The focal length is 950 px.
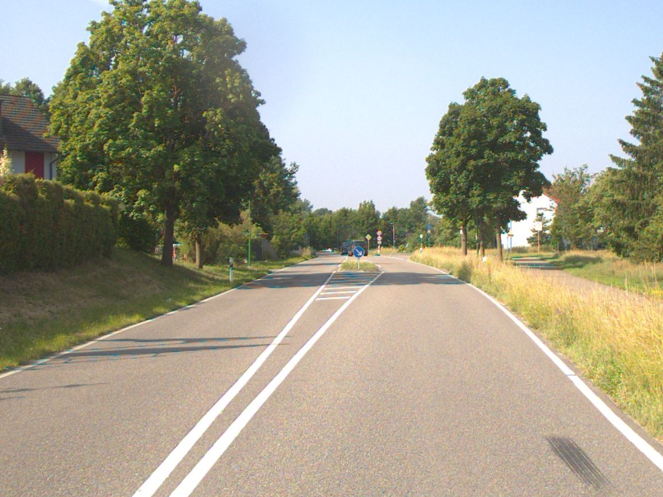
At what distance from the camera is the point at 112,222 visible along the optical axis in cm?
3259

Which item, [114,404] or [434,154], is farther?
[434,154]

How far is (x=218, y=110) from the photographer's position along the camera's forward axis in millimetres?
34793

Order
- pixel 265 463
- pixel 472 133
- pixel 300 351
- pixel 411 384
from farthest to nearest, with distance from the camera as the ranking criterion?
pixel 472 133 → pixel 300 351 → pixel 411 384 → pixel 265 463

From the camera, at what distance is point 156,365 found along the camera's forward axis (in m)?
12.5

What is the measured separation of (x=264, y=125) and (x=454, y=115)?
1251 centimetres

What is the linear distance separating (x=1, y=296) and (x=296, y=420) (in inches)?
534

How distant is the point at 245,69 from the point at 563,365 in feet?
98.9

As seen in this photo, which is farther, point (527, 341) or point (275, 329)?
point (275, 329)

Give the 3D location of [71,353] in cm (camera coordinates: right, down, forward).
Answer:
(-384, 149, 1440)

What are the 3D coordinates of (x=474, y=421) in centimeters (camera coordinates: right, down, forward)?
(124, 144, 821)

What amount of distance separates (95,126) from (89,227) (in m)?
9.34

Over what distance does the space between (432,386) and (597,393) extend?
69.0 inches

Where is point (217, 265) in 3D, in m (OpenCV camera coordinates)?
(-5.96, 0.83, 50.27)

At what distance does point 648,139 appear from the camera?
62766 mm

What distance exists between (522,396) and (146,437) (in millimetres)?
3938

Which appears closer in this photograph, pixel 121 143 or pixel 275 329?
pixel 275 329

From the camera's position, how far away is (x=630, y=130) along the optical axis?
6222cm

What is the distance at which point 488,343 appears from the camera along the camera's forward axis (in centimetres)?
1464

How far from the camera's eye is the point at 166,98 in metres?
33.9

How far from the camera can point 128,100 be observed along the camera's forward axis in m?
35.2

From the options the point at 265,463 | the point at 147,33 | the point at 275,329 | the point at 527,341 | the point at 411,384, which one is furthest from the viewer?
the point at 147,33

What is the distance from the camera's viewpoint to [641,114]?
6206 centimetres
